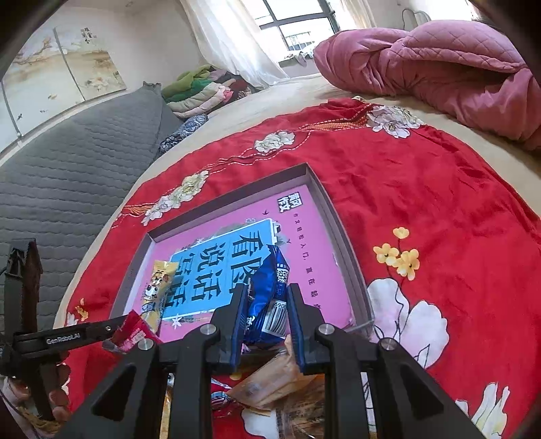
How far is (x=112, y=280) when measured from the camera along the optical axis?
30.8 centimetres

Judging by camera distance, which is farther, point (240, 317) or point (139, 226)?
point (139, 226)

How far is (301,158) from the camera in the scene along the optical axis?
1.089 ft

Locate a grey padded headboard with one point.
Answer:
(68, 148)

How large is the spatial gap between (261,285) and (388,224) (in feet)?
0.473

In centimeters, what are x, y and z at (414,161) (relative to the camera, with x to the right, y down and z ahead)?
(20.8, -10.7, 22.8)

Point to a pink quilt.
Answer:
(433, 71)

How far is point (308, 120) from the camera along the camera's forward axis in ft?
1.416

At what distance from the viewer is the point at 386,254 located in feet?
0.529

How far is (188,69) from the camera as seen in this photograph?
5.597 feet

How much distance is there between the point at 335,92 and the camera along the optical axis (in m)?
0.647

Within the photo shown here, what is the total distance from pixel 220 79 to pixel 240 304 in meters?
2.394

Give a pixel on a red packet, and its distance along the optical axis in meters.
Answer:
(133, 332), 0.103 meters

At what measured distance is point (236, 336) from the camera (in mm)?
75

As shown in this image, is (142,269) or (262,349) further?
(142,269)

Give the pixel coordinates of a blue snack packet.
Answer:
(270, 297)

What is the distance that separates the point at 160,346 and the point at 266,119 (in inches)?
24.81

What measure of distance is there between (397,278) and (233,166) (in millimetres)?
363

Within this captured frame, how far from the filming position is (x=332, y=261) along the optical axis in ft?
0.589

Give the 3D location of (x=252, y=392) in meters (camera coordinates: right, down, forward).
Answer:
(-0.010, 0.101, 0.105)

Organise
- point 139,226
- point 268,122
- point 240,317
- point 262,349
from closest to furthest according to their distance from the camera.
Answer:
point 240,317
point 262,349
point 139,226
point 268,122
